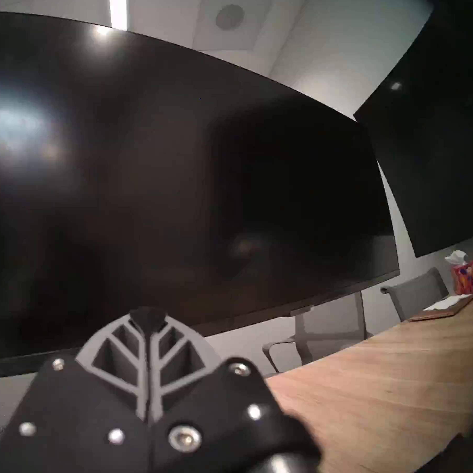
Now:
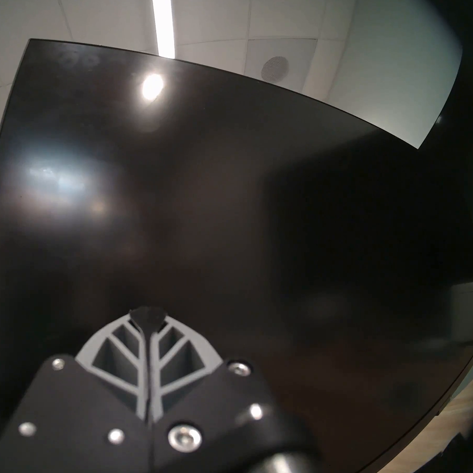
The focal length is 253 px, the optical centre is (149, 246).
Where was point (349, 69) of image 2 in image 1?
[305, 25]
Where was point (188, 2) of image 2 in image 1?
out of view
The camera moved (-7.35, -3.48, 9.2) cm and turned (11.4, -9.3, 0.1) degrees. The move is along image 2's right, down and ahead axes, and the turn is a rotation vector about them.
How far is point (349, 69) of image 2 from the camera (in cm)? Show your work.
In image 1: (305, 25)
Lens distortion: too large to triangulate
Depth by eye ≈ 166.0 cm
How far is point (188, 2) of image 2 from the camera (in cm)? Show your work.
In image 1: out of view, so can't triangulate
Depth by eye ≈ 138.6 cm
